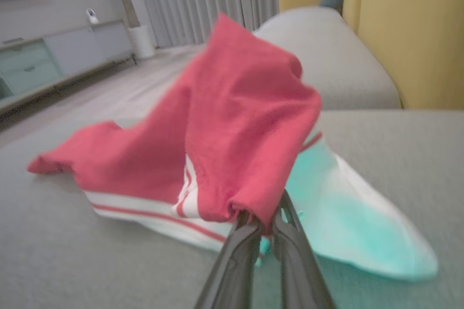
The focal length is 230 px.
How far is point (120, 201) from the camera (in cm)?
17.1
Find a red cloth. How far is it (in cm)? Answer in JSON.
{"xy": [218, 139], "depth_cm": 10.4}
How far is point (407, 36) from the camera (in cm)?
50.6
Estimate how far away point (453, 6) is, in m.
0.340
